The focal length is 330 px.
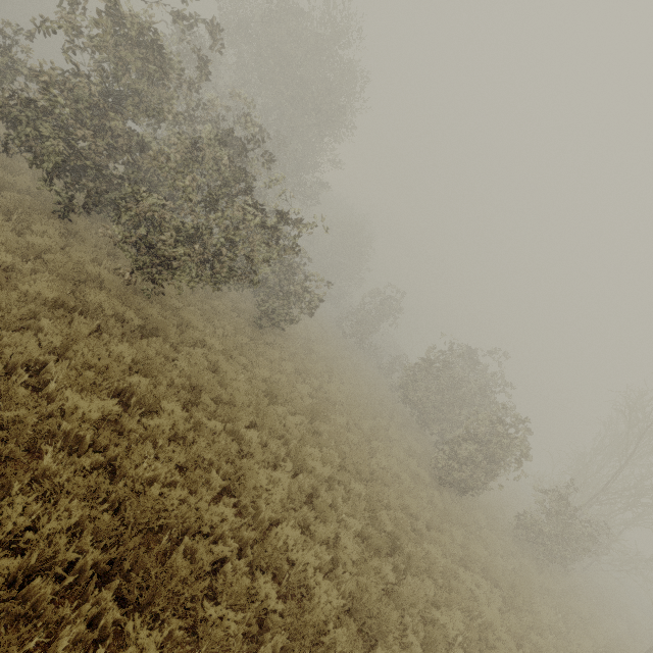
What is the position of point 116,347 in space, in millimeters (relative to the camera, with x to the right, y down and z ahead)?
(-4433, 442, 6902)

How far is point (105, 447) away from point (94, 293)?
4.01 m

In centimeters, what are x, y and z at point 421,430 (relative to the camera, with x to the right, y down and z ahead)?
(609, 661, 2084)

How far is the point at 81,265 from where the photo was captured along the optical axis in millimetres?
8461

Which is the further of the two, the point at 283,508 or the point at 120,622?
the point at 283,508

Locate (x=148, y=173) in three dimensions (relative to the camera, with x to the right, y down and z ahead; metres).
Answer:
(-6.73, -5.77, 12.34)

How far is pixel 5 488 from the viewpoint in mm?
3707

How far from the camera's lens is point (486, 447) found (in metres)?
15.5

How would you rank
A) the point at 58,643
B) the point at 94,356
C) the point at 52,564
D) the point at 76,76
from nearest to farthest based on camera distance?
1. the point at 58,643
2. the point at 52,564
3. the point at 94,356
4. the point at 76,76

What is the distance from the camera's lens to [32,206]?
889 cm

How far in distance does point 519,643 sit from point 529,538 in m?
8.63

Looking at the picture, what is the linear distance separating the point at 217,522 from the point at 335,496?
4.29m

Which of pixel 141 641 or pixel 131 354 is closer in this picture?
pixel 141 641

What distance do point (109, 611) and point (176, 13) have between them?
12.6 meters

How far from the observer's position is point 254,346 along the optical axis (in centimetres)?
1281

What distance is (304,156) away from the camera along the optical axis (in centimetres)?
2500

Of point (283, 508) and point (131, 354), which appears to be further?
point (131, 354)

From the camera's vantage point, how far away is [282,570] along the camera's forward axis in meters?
5.41

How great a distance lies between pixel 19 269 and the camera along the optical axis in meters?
7.30

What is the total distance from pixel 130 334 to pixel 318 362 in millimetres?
10616

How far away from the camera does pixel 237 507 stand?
609 centimetres

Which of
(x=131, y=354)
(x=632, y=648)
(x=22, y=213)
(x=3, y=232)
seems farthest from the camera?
(x=632, y=648)

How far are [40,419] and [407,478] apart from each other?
10.8 meters
